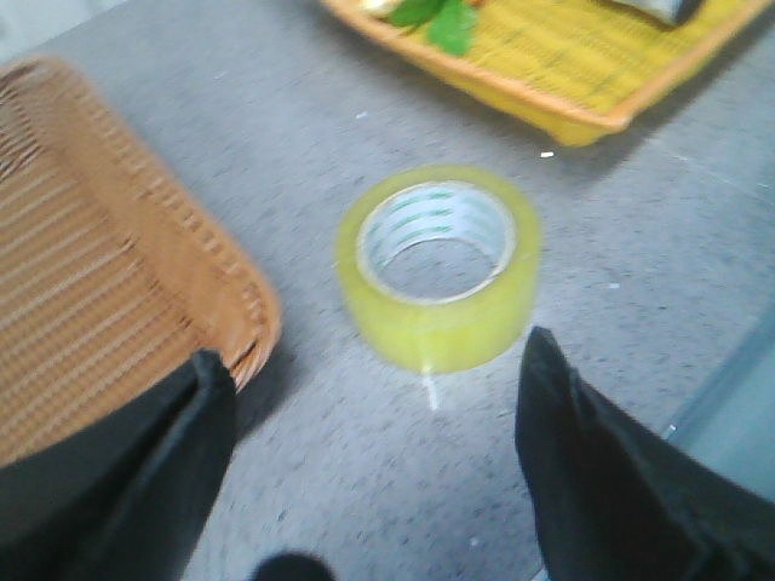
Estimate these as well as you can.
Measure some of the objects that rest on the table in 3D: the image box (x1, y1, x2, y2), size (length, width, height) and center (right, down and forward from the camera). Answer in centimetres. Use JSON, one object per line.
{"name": "clear yellow tape roll", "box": [335, 166, 540, 374], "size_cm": [10.8, 10.4, 4.8], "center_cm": [2.8, -1.2, 33.1]}

